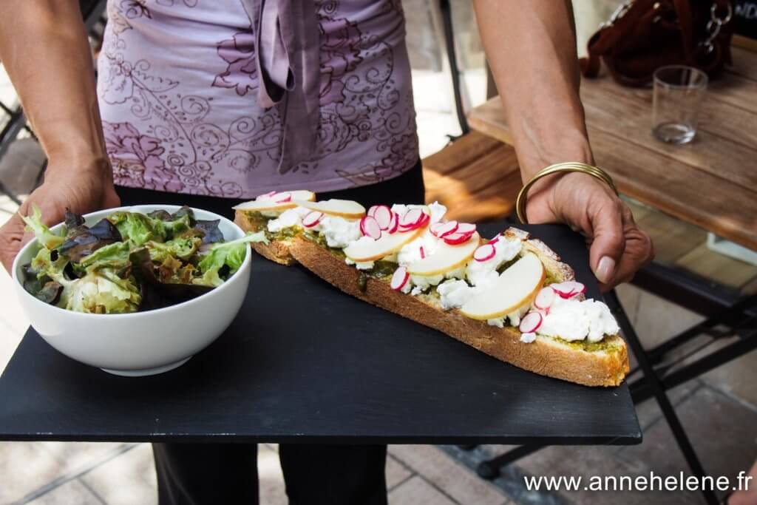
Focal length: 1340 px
the drinking glass overall length ... 77mm
direct distance the gold bangle bracelet at (555, 170)–the white ceramic bowl at (137, 327) ... 353mm
width (the sliced apple at (508, 290)) ... 25mm
the gold bangle bracelet at (555, 170) span ... 67mm
